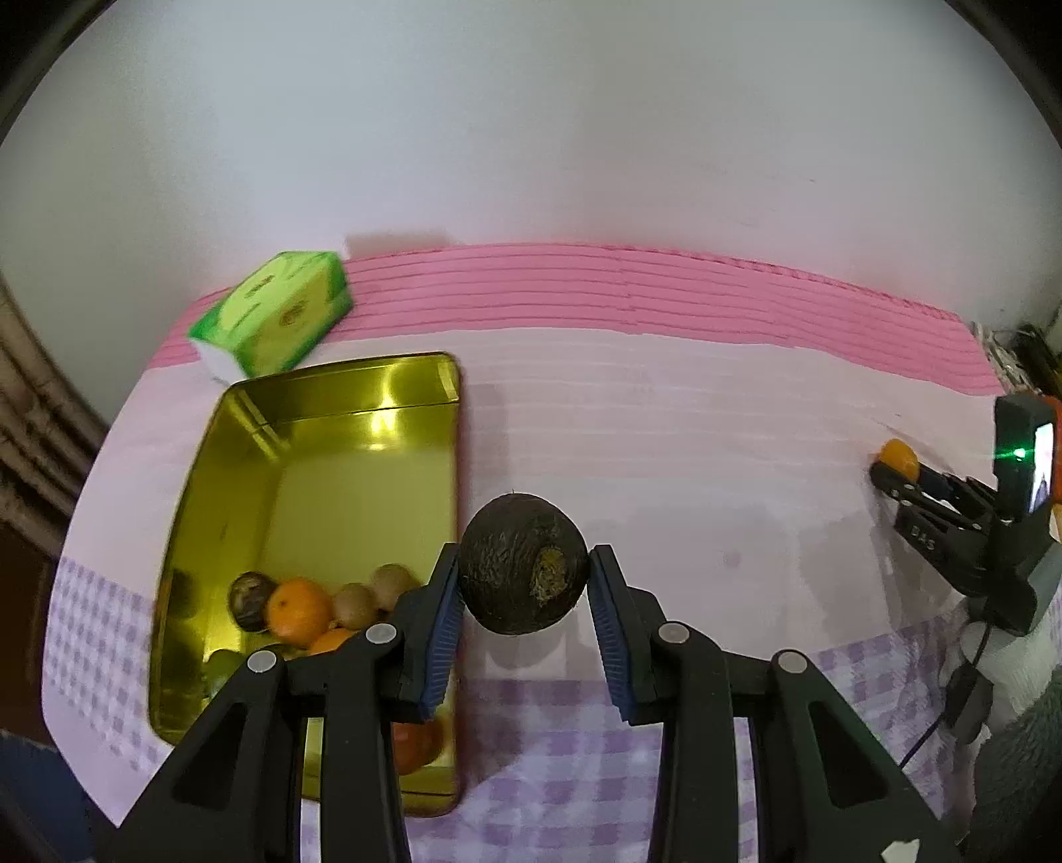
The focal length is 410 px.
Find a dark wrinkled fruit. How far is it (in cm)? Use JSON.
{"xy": [522, 558], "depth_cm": 10.0}
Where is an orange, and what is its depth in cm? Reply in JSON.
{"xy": [300, 607], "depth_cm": 16.7}
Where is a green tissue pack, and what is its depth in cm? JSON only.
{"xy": [278, 313], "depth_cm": 26.8}
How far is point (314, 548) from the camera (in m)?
0.21
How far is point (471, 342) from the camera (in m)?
0.31
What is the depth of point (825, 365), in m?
0.29
